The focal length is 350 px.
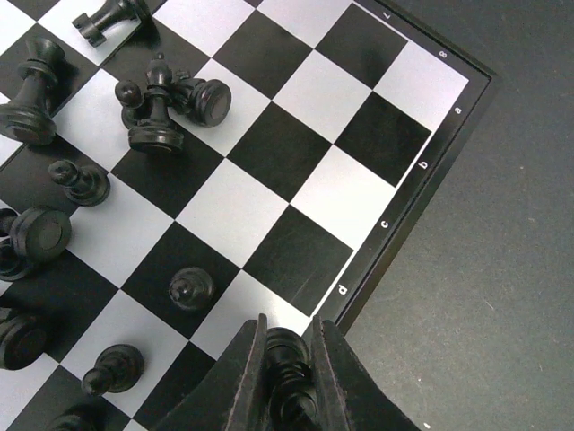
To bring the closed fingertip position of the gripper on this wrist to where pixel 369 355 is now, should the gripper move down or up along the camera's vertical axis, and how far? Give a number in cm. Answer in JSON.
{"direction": "down", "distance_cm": 2.4}

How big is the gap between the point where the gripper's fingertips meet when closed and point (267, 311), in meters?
0.036

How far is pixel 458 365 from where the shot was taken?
150 millimetres

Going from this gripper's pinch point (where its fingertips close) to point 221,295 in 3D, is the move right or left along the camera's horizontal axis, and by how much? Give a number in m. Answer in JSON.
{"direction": "left", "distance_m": 0.025}

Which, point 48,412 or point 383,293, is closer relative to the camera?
point 48,412

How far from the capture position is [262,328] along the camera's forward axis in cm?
8.7

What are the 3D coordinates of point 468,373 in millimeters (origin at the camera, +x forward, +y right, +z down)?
(150, 77, 67)

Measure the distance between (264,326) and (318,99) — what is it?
100mm

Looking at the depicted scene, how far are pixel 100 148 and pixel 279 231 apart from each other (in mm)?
77

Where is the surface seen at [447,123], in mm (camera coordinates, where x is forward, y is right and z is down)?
(153, 70, -41)

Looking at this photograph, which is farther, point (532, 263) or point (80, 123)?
point (532, 263)

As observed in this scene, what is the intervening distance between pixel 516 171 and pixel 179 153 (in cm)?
15.6

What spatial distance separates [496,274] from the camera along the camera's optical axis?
0.159 meters

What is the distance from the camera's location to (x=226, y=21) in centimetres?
15.1

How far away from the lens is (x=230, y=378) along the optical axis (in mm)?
62

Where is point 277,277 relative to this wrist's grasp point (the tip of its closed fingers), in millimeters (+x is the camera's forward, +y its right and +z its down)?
(38, -5, -10)

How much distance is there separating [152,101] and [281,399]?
106mm

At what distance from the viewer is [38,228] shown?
0.113 meters

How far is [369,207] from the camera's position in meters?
0.142

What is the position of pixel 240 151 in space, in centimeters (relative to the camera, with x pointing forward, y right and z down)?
(14.1, -1.9, -2.7)

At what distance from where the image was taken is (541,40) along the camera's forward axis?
0.607 feet

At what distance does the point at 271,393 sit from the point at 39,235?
0.090m

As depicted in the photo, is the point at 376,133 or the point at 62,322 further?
the point at 376,133

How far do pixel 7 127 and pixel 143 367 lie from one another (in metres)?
0.095

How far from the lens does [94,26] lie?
134mm
